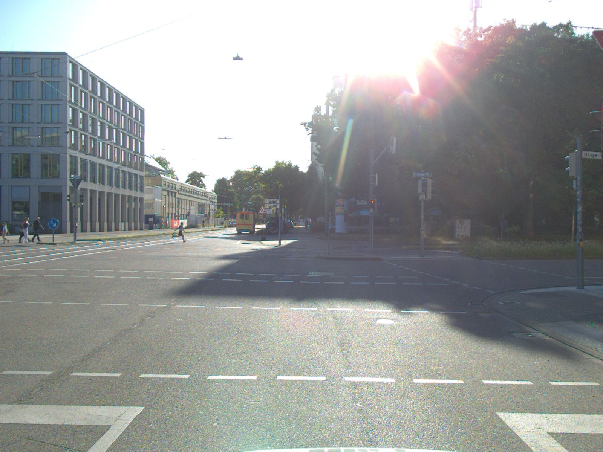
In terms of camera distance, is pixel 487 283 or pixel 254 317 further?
pixel 487 283

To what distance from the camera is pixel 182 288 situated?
46.8 ft

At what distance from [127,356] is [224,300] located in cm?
503

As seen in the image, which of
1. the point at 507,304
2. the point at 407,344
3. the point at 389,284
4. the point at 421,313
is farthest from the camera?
the point at 389,284

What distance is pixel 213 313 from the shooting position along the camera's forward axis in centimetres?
1051

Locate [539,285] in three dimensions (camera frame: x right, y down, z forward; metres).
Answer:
(6.28, 1.49, 15.80)

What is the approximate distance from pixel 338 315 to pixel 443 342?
99.6 inches

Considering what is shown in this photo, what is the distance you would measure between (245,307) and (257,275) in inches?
253

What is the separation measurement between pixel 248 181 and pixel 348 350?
236ft

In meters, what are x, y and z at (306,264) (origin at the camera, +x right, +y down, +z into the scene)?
(0.20, 1.32, 21.78)

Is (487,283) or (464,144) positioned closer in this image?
(487,283)

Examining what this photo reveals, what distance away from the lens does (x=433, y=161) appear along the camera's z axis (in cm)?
4296

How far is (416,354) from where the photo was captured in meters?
7.48

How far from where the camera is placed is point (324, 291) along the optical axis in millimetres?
14072

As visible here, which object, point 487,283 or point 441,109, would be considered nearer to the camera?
point 487,283

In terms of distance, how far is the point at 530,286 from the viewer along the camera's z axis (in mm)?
15652

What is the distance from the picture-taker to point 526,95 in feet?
136

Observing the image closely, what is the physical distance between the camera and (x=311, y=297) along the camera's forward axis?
42.8 ft

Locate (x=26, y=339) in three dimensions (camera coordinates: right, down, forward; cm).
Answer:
(-353, 140, 797)

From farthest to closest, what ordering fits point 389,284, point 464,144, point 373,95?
point 373,95 → point 464,144 → point 389,284

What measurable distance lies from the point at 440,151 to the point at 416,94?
547 cm

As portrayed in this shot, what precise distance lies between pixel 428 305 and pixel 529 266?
1023 centimetres

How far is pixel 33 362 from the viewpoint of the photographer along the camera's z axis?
6.81 meters
